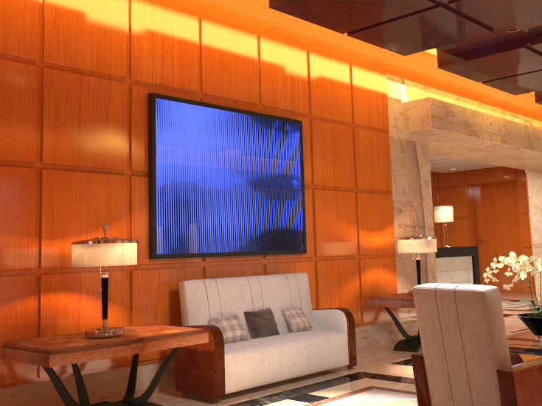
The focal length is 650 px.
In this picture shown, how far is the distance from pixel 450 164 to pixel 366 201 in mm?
6855

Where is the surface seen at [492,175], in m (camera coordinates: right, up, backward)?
(5.41, 0.69, -15.89)

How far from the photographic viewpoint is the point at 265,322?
5.99 meters

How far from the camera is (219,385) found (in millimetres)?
5158

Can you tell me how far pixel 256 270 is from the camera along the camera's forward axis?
657 centimetres

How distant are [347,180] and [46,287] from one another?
12.8ft

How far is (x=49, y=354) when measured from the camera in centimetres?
407

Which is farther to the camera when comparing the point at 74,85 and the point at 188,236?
the point at 188,236

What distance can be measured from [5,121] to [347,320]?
356 cm

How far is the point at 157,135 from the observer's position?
574cm

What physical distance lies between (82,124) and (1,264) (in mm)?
1273

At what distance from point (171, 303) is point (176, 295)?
9cm

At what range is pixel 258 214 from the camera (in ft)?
21.6

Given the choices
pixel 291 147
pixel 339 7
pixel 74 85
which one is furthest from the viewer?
pixel 291 147

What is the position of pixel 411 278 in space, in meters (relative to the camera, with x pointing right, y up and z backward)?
(1.85, -1.00, -8.66)

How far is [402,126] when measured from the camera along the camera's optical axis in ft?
28.9

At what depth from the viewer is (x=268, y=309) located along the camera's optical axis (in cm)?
616

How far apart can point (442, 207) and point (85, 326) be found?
30.5 ft

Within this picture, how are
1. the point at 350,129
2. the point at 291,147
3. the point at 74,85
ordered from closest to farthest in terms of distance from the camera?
the point at 74,85 → the point at 291,147 → the point at 350,129

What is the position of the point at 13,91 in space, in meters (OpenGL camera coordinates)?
(-1.92, 0.84, -4.88)

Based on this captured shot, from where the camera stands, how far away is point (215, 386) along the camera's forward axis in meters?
5.14

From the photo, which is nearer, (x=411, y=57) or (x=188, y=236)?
(x=188, y=236)

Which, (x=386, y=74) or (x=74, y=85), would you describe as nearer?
(x=74, y=85)
